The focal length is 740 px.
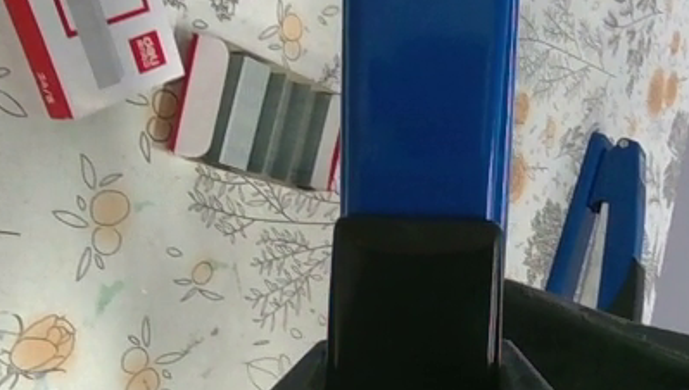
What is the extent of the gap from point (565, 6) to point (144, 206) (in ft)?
0.997

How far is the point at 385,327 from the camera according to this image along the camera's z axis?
11.4 cm

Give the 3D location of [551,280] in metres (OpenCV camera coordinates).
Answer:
(0.138, 0.057, 0.478)

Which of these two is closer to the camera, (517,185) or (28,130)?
(28,130)

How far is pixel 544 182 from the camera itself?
0.454 meters

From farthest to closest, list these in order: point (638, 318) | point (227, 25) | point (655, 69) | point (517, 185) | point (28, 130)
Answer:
1. point (655, 69)
2. point (638, 318)
3. point (517, 185)
4. point (227, 25)
5. point (28, 130)

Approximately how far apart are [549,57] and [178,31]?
262 mm

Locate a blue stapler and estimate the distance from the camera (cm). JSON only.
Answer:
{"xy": [434, 28], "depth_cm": 11.1}

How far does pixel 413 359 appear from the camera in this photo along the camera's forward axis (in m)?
0.114

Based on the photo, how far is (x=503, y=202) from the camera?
117mm

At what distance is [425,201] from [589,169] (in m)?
0.407

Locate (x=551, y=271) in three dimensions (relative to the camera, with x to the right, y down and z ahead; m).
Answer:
(0.138, 0.051, 0.479)

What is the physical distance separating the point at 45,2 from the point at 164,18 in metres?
0.035

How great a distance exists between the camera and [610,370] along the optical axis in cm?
19.2

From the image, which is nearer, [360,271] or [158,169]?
[360,271]

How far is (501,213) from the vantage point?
11.7 cm

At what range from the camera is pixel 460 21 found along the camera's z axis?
0.110m

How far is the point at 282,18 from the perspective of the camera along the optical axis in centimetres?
27.3
